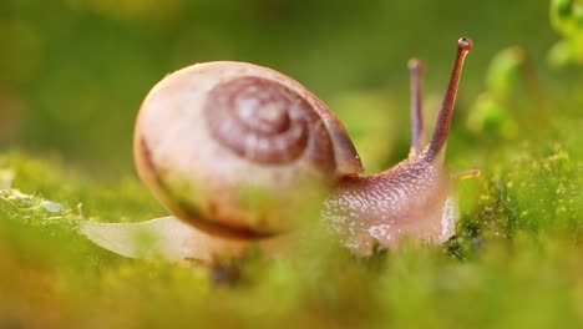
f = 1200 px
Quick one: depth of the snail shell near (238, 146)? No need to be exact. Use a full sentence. The camera sees the snail shell near (238, 146) at a depth of 9 centimeters.
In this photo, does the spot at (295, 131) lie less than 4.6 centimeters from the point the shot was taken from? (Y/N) N
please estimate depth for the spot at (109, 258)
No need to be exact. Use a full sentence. As far as I can tell, the spot at (109, 258) is 9 centimeters from the camera.
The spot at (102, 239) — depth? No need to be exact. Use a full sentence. As far as I can tell, the spot at (102, 239) is 9 centimeters from the camera.
